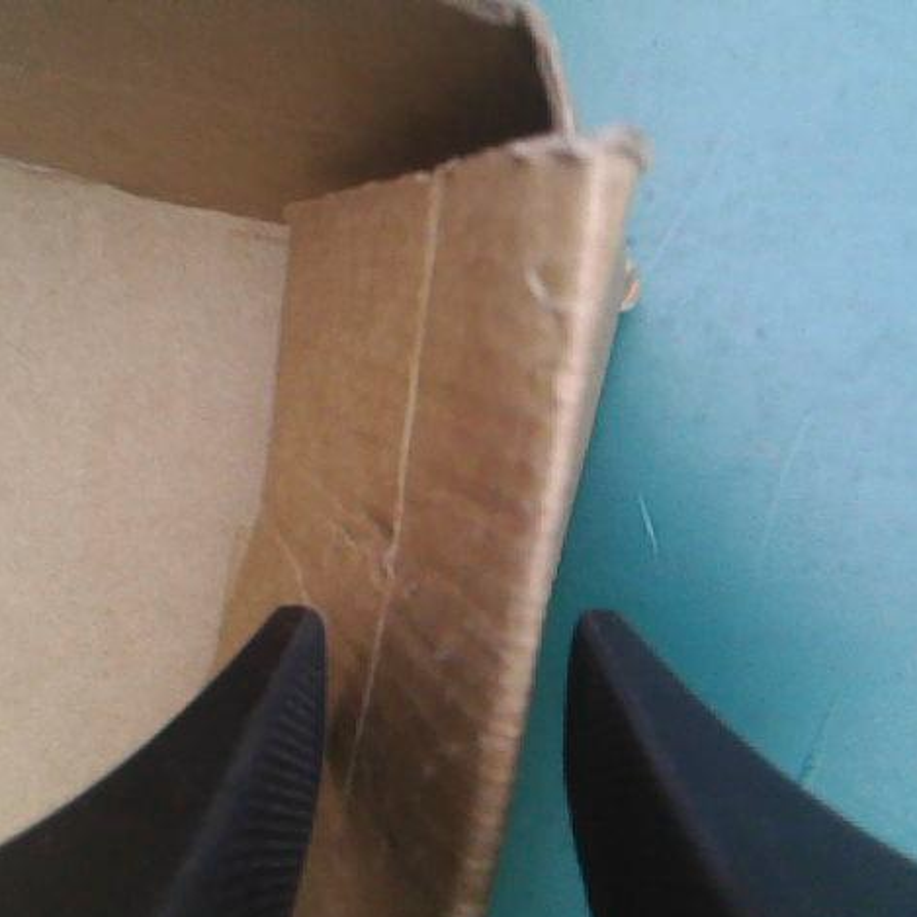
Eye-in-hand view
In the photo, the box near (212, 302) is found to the left of the gripper.
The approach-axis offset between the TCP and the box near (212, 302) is 10.3 cm.
